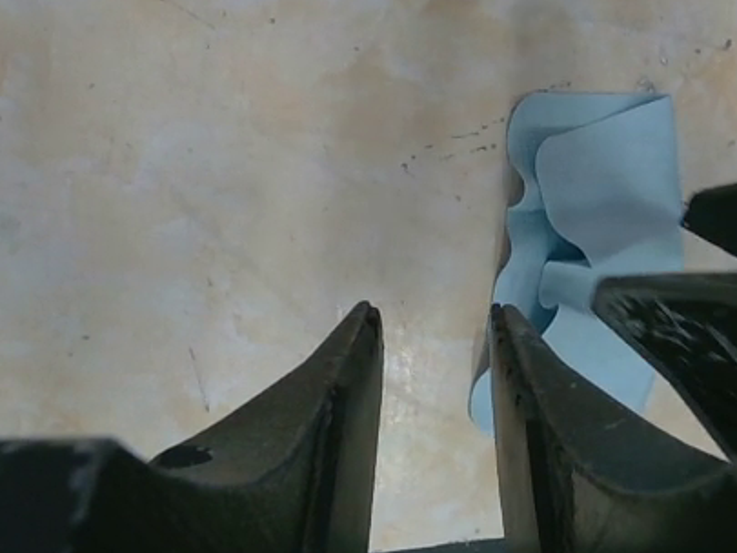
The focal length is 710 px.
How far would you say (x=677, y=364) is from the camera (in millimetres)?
164

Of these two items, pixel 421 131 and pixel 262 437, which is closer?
pixel 262 437

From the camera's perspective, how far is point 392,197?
8.67 inches

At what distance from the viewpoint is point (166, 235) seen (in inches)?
7.90

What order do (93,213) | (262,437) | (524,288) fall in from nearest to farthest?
(262,437), (93,213), (524,288)

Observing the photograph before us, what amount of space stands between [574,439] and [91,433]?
16.0cm

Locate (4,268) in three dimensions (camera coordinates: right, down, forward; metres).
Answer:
(-0.093, -0.002, 0.189)

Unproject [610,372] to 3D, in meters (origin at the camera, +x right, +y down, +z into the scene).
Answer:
(0.088, 0.035, 0.254)

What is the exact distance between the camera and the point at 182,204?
0.659 feet

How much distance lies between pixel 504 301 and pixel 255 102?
104 millimetres

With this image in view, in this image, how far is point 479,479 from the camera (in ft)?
0.812

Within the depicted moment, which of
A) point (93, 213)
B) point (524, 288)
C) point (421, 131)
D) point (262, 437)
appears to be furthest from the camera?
point (524, 288)

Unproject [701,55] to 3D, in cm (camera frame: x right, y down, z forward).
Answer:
(12.5, -8.3, 25.1)

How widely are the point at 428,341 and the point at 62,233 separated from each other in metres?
0.112

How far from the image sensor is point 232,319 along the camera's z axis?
0.211m

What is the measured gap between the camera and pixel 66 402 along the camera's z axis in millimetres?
200

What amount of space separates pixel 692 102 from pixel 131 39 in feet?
0.637

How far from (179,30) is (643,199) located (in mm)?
167

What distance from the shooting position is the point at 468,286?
0.234m

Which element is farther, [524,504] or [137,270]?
[137,270]

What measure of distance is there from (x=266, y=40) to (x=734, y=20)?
179 millimetres

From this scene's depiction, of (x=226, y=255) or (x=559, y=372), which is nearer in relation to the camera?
(x=559, y=372)

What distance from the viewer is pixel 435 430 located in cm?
23.9
